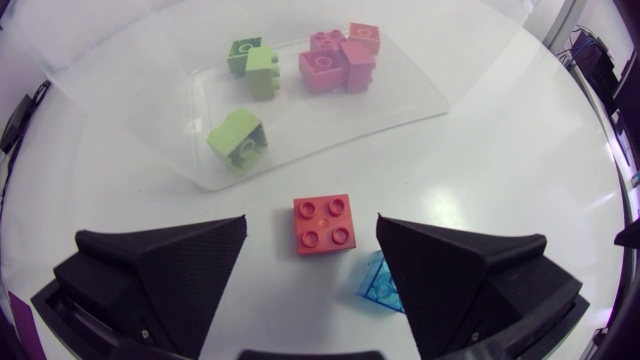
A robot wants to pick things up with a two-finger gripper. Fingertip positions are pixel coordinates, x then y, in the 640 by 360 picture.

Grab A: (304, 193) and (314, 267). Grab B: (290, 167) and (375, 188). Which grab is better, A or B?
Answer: A

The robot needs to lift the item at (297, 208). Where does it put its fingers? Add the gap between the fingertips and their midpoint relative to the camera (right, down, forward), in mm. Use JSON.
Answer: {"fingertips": [[277, 232], [366, 222]], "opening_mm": 54, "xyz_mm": [7, 39, 132]}

